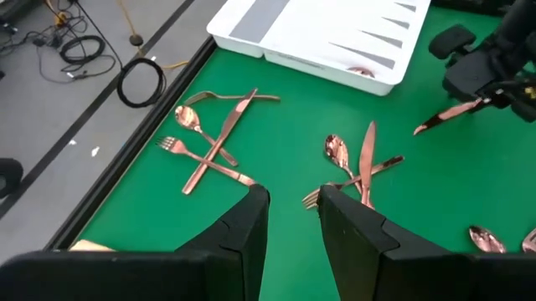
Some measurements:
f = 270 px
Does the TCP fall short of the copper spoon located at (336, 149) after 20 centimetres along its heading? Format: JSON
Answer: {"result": true}
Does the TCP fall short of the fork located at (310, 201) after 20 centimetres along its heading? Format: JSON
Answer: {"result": true}
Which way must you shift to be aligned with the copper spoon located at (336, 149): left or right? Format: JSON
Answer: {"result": "right"}
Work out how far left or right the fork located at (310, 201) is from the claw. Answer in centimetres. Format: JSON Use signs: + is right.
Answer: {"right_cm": 4.9}
